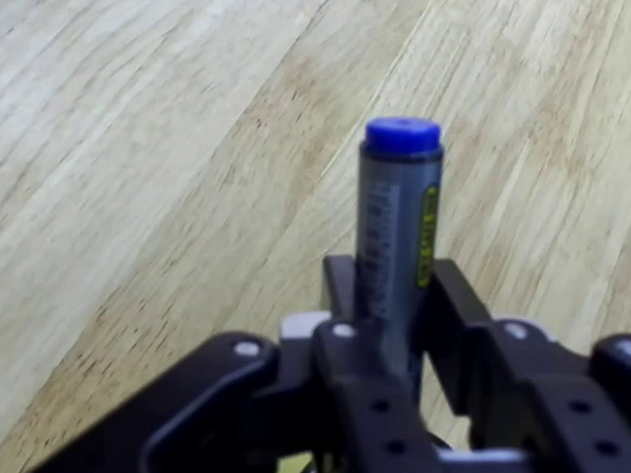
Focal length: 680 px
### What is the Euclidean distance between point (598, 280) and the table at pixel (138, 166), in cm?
About 30.4 centimetres

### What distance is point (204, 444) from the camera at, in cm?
About 10.4 centimetres

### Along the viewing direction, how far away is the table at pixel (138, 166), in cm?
About 30.4 centimetres

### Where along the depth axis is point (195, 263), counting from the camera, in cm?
About 31.1 centimetres

